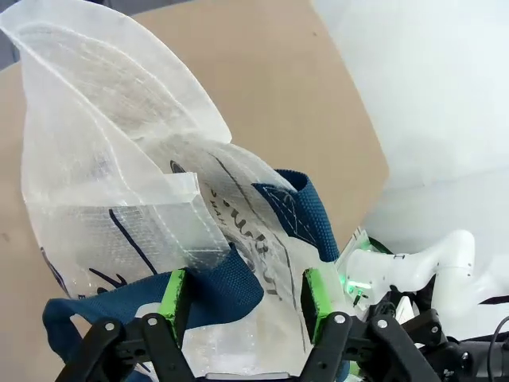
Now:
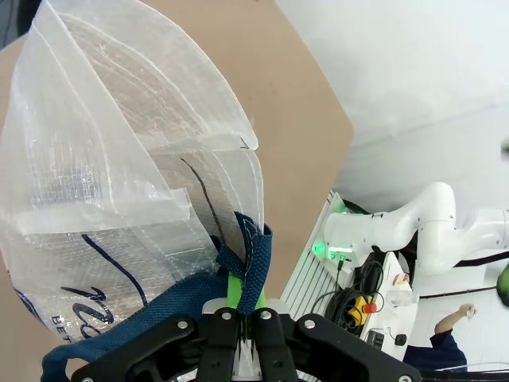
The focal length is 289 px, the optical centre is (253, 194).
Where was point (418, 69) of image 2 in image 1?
[457, 122]
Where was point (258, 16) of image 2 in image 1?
[315, 51]
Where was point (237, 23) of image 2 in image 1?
[296, 55]
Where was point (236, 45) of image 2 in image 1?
[292, 75]
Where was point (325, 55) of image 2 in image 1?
[372, 97]
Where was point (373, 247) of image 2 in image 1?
[391, 286]
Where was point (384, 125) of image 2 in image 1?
[418, 173]
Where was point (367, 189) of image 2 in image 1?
[393, 234]
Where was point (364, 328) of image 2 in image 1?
hidden
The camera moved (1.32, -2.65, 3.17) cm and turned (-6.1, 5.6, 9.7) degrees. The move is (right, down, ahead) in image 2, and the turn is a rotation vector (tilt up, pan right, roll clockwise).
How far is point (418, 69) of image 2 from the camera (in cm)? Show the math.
Match in image 1: (457, 122)
Lens distortion: too large to triangulate
Estimated depth ≈ 74.7 cm
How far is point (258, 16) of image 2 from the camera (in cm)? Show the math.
Match in image 1: (315, 51)
Lens distortion: too large to triangulate
Estimated depth ≈ 56.2 cm
